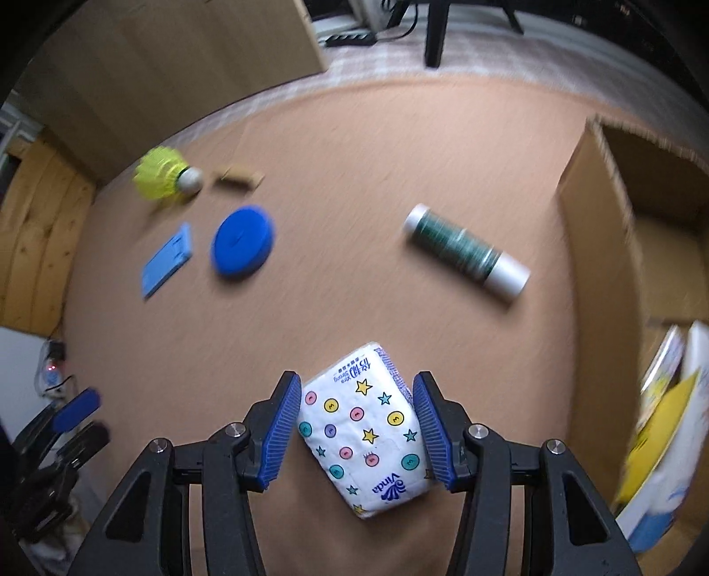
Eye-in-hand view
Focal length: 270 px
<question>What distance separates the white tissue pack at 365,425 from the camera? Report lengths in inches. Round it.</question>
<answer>4 in</answer>
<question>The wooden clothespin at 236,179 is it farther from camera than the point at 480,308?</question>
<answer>Yes</answer>
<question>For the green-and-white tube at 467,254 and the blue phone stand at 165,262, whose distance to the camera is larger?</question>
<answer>The blue phone stand</answer>
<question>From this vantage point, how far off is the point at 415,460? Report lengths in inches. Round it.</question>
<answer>4 in</answer>
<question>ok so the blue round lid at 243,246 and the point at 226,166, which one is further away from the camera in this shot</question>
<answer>The point at 226,166</answer>
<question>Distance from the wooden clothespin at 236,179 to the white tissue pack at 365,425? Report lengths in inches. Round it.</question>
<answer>8 in</answer>
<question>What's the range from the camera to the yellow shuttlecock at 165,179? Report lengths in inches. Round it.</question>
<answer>8 in</answer>
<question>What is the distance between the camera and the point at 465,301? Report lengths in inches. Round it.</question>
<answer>5 in</answer>
